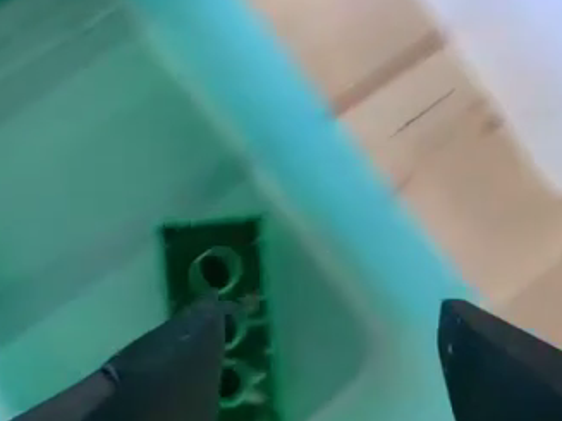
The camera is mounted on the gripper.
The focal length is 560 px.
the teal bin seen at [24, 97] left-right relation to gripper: left
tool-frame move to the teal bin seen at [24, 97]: 3.8 inches left, 1.4 inches up, 3.3 inches forward
